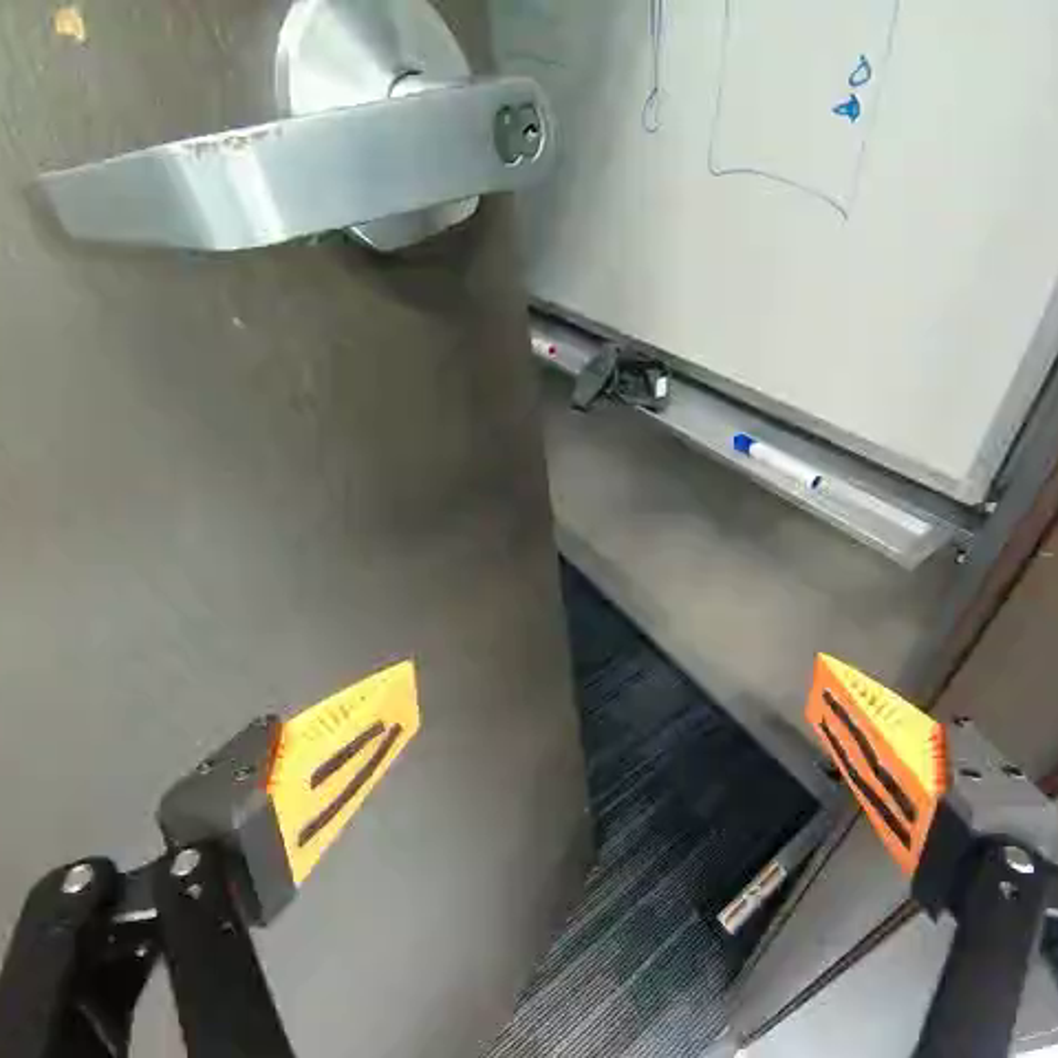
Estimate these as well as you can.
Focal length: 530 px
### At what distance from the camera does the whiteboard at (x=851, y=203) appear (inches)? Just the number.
18.3

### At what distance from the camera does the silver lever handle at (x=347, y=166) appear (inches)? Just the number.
5.5

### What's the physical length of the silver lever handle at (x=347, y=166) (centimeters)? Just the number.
14.6

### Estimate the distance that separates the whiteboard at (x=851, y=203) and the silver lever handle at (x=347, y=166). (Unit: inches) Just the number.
19.1

